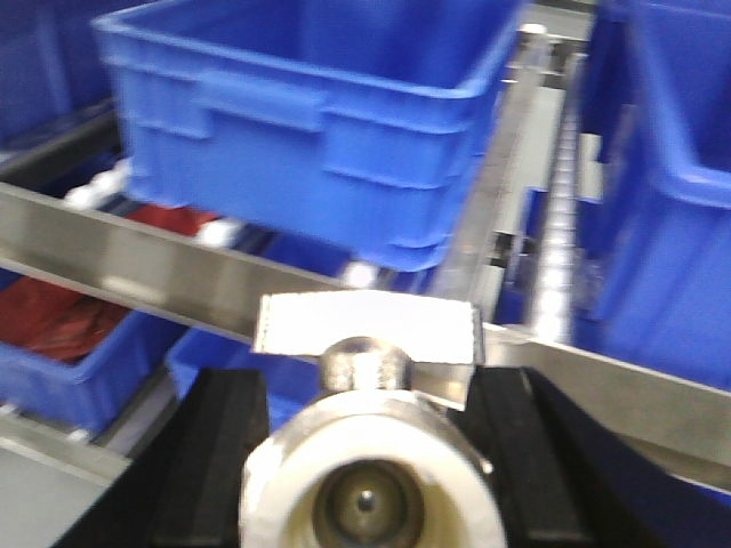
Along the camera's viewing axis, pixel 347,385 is 4 inches out.
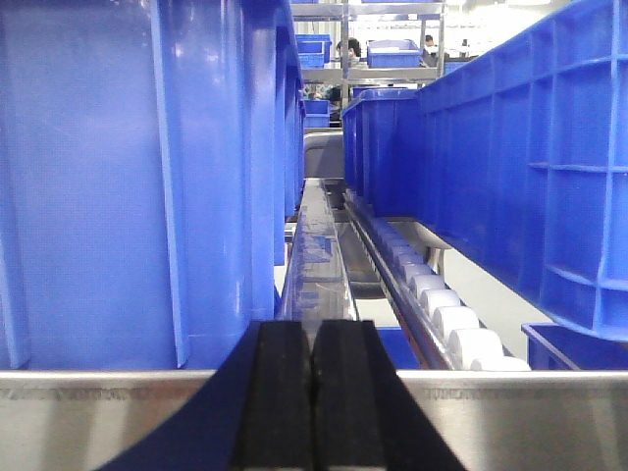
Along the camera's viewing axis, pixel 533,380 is 8 inches out.
